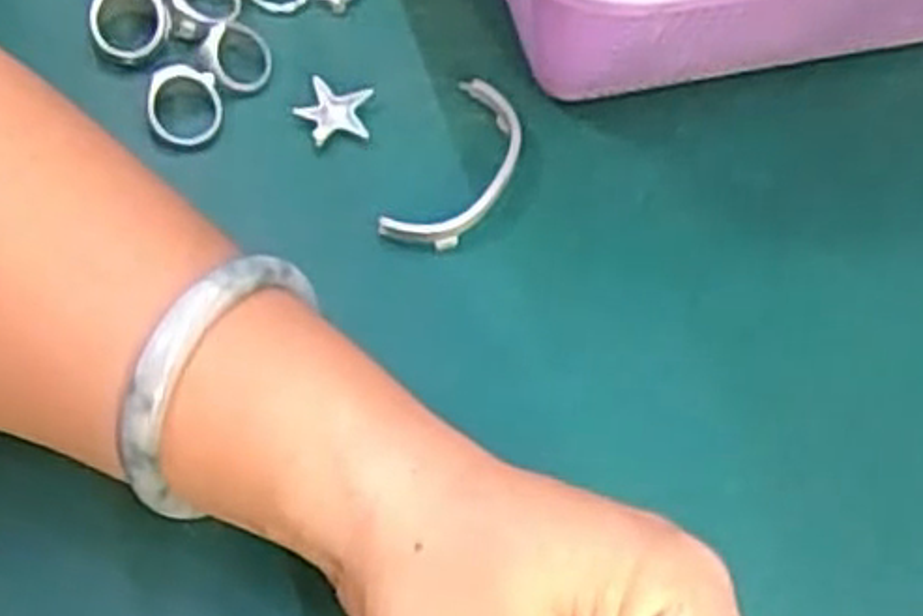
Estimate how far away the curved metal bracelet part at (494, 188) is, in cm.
36.9
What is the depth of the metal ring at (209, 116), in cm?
37.3
